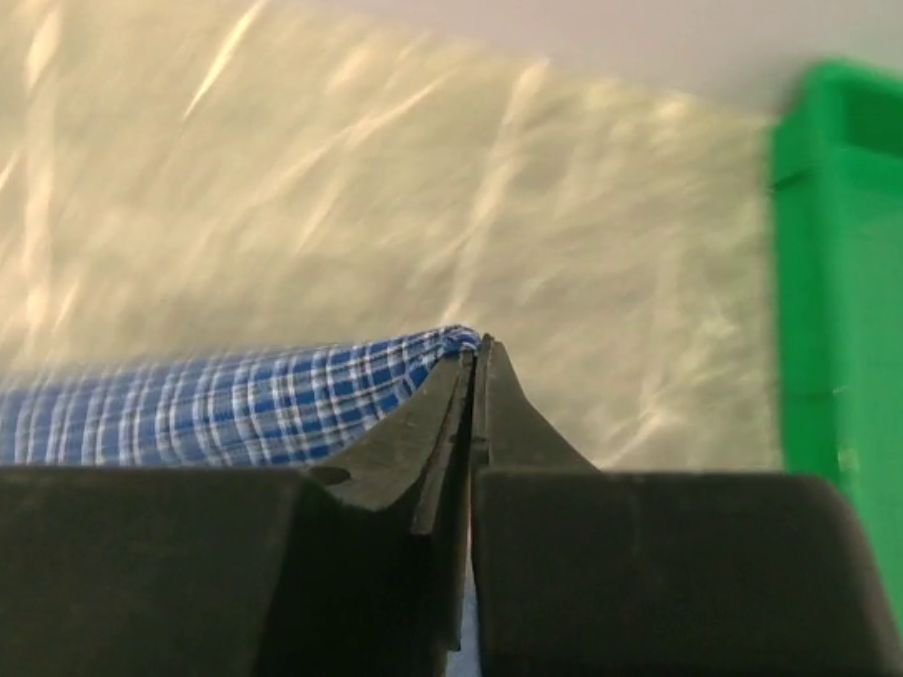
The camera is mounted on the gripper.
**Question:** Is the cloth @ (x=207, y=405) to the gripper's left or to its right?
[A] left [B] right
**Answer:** A

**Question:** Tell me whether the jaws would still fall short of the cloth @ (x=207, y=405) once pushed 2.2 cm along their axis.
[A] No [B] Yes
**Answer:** B

